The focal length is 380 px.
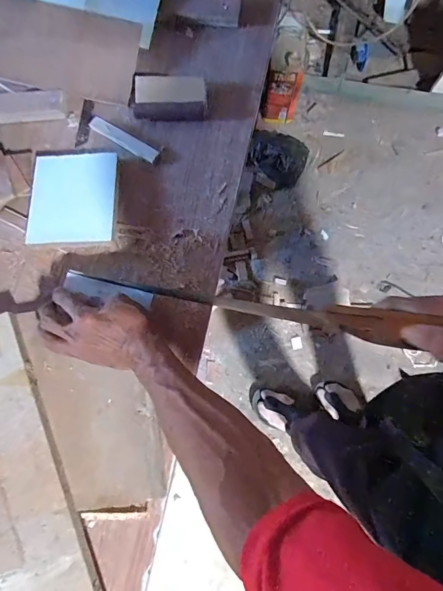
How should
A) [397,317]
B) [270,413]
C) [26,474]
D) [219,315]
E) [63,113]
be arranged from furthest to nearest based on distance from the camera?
[219,315], [270,413], [63,113], [26,474], [397,317]

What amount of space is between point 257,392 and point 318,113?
39.66 inches

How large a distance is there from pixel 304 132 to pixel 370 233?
437 mm

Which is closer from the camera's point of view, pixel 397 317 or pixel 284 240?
pixel 397 317

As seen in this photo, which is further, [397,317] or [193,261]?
[193,261]

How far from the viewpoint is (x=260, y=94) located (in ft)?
1.76

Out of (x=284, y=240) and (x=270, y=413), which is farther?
(x=284, y=240)

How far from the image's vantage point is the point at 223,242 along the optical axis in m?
0.50

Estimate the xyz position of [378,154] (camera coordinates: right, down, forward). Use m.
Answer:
(0.560, -0.503, 1.362)

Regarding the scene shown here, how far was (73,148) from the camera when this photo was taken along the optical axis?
0.55 m

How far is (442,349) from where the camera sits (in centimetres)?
32.1

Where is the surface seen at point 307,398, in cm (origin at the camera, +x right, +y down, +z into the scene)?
(26.2, 31.2, 116.0)

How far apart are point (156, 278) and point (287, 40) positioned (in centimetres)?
105.0

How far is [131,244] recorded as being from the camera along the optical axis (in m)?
0.51

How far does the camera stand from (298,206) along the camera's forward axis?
1312 mm

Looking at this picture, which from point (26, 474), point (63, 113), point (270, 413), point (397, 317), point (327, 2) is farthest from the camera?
point (327, 2)

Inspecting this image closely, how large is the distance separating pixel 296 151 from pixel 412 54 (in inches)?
22.84

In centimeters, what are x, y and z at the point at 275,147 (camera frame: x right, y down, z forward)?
(18.6, -50.9, 131.4)

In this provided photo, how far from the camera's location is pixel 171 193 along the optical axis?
0.52 m

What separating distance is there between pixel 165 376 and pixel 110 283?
0.16 metres

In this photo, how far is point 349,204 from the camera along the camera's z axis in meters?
1.32

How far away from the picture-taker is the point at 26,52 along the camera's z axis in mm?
553

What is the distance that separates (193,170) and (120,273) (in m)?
0.18
